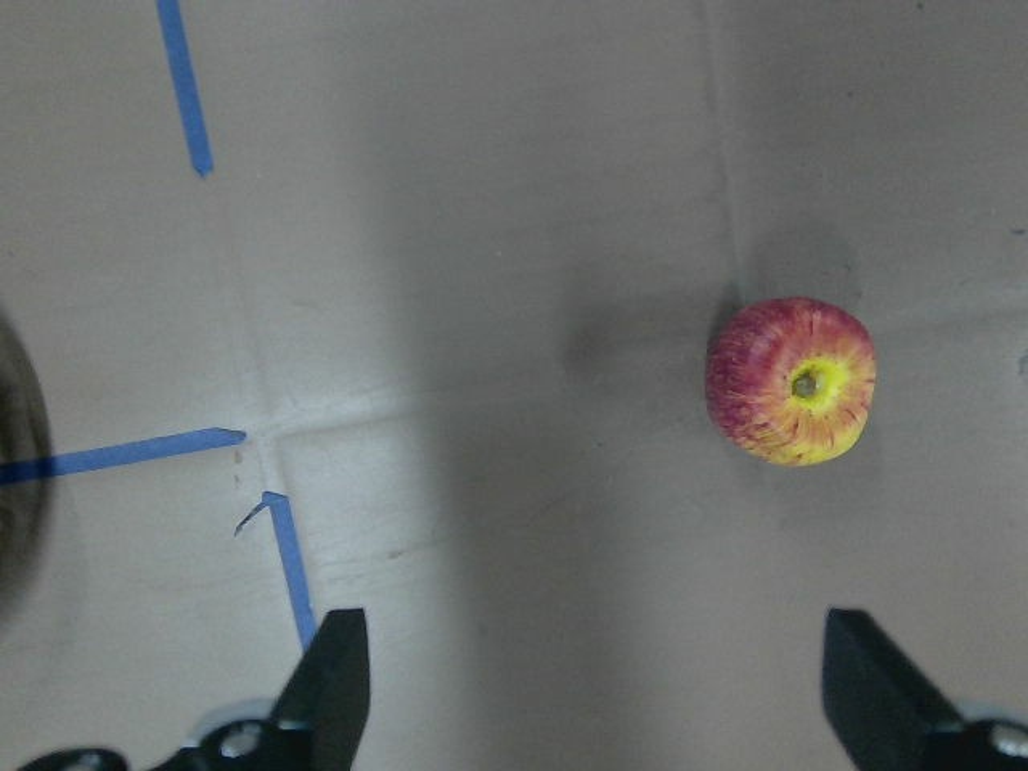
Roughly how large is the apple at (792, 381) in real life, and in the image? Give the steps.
True span: about 5.8 cm
Endpoints: (705, 381), (874, 381)
Apparent span = 874 - 705 = 169 px
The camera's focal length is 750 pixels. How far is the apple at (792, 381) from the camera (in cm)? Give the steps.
Distance = focal length * true span / apparent span = 750 * 5.8 / 169 = 25.7 cm
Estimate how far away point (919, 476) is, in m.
0.333
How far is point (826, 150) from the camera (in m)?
0.305
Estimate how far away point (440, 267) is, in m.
0.317
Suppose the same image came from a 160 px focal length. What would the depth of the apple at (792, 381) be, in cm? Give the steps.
Distance = focal length * true span / apparent span = 160 * 5.8 / 169 = 5.5 cm
